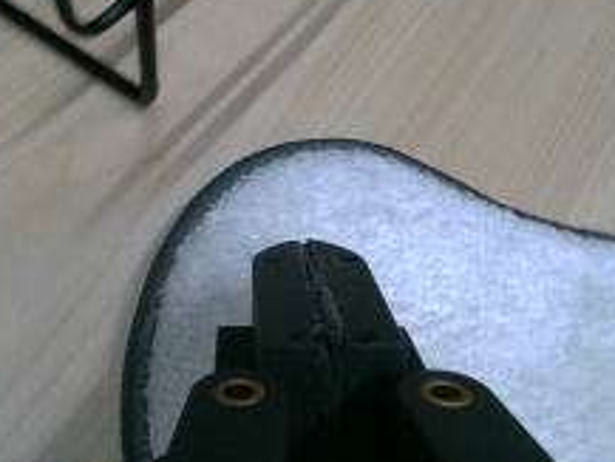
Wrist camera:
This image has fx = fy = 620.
[INFO] the rack at x=117, y=1 z distance from camera (centimetres): 16
[INFO] the rack at x=117, y=1 distance from the spot at x=477, y=443 (centimetres): 14
[INFO] more distant: the spot at x=520, y=15 or the spot at x=477, y=443: spot at x=520, y=15
[INFO] farther target (the spot at x=352, y=287, the spot at x=304, y=32): spot at x=304, y=32
[INFO] the spot at x=520, y=256 depth (from camera) (centimetres): 15
[INFO] the spot at x=593, y=126 range from camera (centimetres): 18
